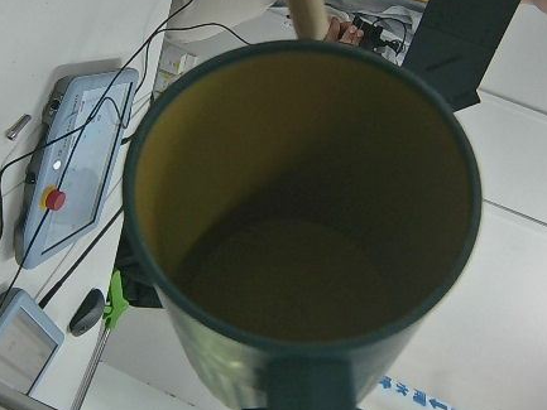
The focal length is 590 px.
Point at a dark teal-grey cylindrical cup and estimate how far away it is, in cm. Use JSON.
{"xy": [301, 183], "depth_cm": 17.4}
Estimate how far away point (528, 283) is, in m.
2.447
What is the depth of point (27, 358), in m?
0.990
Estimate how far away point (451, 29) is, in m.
0.877
